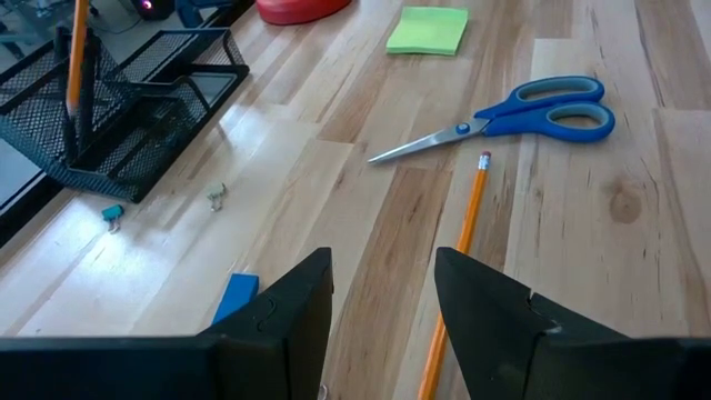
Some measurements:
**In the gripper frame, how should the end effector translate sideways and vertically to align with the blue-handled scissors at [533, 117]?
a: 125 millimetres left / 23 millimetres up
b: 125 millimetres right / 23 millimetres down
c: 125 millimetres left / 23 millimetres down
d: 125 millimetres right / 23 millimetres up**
d: 125 millimetres right / 23 millimetres up

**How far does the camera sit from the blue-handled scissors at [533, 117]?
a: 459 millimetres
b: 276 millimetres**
b: 276 millimetres

